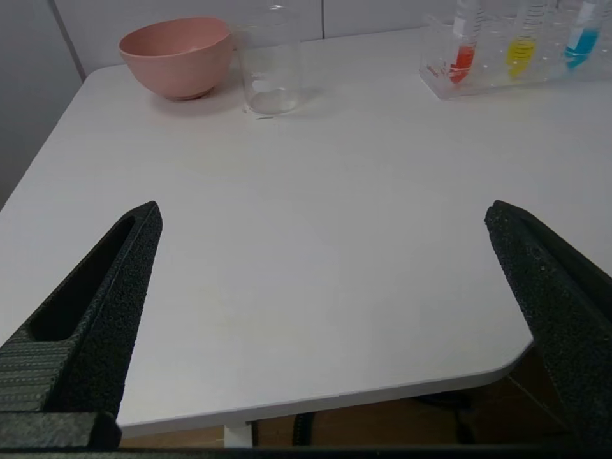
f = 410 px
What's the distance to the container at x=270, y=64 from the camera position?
Somewhere near 47.2 cm.

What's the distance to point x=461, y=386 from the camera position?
Somewhere near 26.0 cm.

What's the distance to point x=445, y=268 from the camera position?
Somewhere near 31.6 cm.

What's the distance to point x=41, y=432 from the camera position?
Somewhere near 5.6 cm.

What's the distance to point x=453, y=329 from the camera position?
Somewhere near 28.0 cm.

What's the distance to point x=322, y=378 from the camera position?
Somewhere near 26.0 cm.

